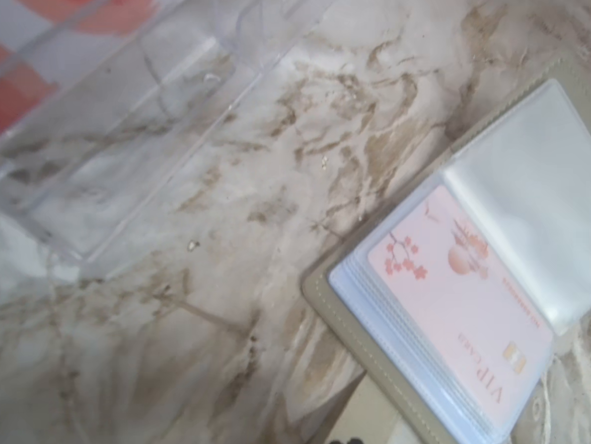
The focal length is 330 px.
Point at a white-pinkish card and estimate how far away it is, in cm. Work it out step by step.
Position in the image: (455, 288)
Edges: (403, 219), (530, 388)
Apparent size = √((530 - 403)² + (388 - 219)²) = 211 px
Real size ≈ 9.0 cm
Distance from the camera = focal length · real size / apparent size = 330 · 9.0 / 211 = 14.1 cm
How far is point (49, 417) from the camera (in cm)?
9.4
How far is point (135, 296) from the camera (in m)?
0.11
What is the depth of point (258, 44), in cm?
14.7
